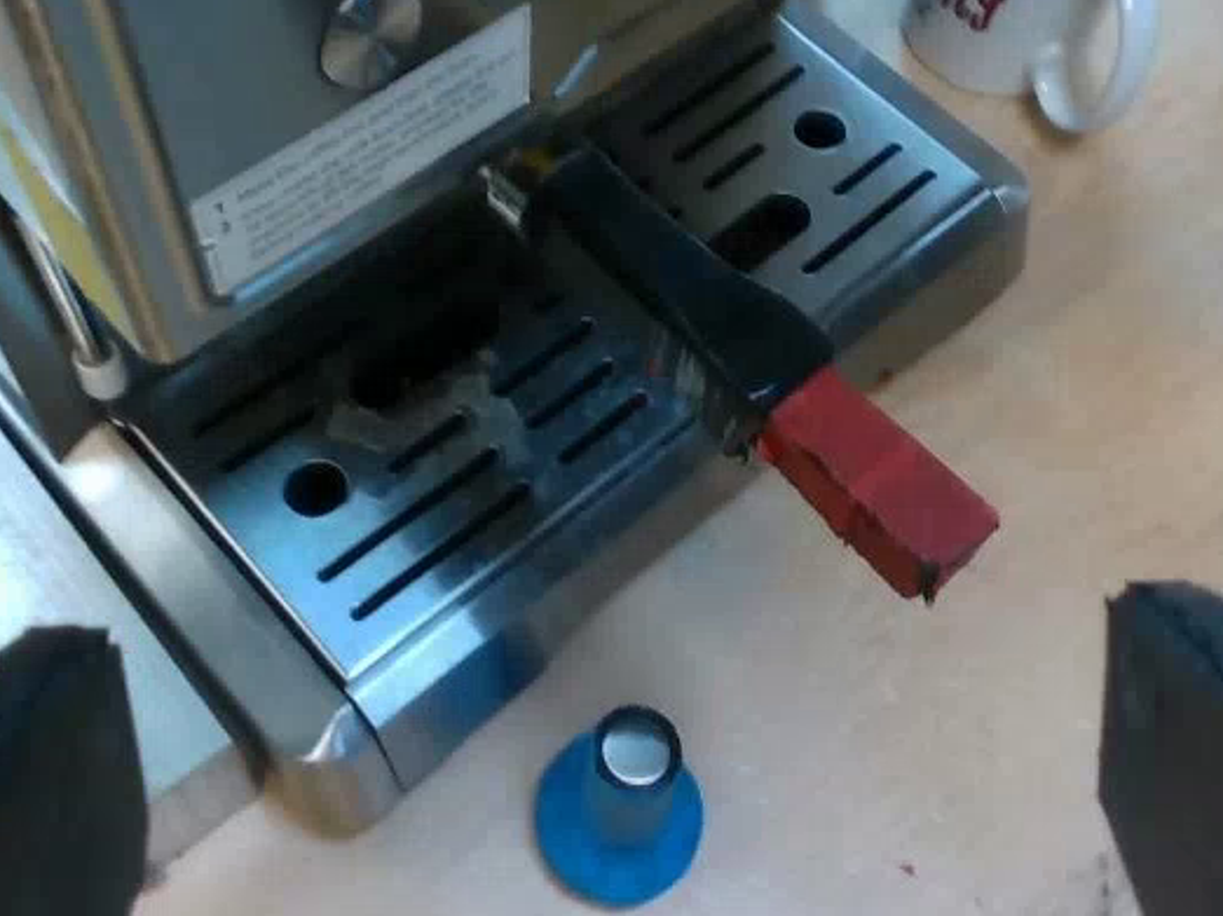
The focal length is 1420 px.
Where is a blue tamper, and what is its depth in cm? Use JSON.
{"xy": [619, 802], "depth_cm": 37.7}
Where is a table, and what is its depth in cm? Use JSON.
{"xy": [1135, 378], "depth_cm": 53.2}
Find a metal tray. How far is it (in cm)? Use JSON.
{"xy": [411, 518], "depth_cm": 42.1}
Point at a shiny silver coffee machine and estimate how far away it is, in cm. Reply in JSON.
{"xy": [179, 50], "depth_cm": 19.4}
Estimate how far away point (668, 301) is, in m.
0.295
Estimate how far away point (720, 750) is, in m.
0.448
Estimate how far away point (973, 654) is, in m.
0.470
